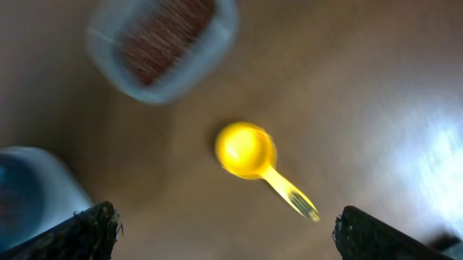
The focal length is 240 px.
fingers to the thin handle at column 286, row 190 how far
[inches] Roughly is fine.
About 9 inches straight-line.
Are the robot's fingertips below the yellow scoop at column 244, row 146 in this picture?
Yes.
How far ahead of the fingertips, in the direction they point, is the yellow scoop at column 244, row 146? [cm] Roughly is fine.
Around 20 centimetres to go.
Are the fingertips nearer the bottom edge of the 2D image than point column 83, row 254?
No.
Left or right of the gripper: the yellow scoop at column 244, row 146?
It's right for the yellow scoop at column 244, row 146.
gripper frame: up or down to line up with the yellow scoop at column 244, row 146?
You'd move down.
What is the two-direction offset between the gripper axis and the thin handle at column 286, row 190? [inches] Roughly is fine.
It's 3 inches to the right and 5 inches down in the gripper's frame.
